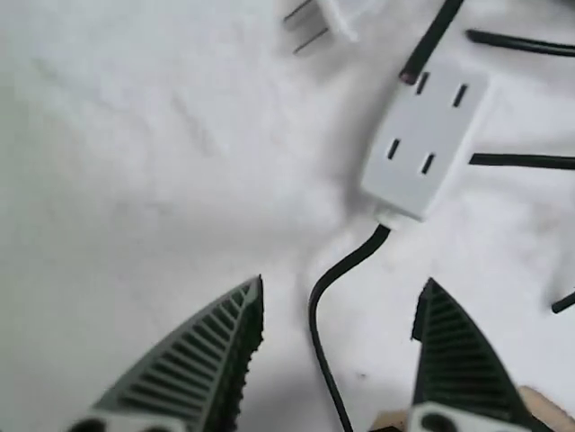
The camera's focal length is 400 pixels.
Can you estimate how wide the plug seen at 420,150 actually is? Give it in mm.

Maybe 30 millimetres.

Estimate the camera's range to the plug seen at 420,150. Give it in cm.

Around 13.3 centimetres.

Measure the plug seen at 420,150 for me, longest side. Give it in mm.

I make the plug seen at 420,150 about 50 millimetres.

